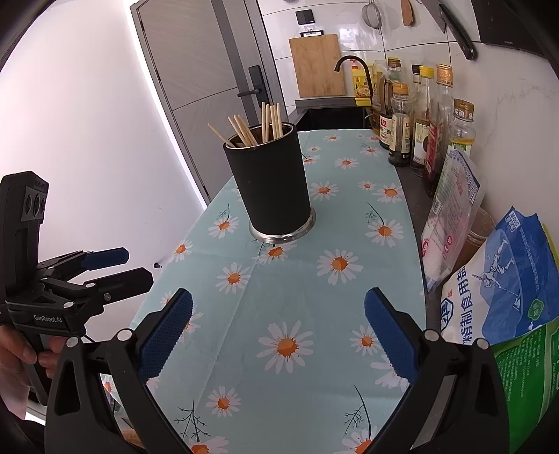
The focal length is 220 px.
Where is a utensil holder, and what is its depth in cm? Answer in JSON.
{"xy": [268, 172], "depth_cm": 27.1}
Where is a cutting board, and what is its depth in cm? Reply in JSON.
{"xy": [315, 56], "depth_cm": 82.0}
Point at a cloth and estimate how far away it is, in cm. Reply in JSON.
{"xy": [278, 363], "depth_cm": 20.9}
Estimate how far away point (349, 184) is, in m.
0.423
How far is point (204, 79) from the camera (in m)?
1.091
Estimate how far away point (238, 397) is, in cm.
18.4
